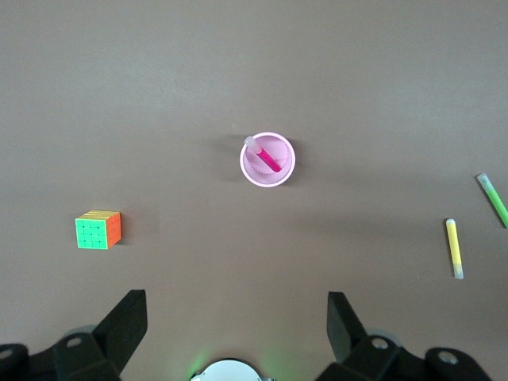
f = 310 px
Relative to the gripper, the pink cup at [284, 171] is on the right.
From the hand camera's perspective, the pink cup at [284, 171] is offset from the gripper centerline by 6.9 cm up.
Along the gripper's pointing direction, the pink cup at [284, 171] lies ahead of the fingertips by 39.1 cm.
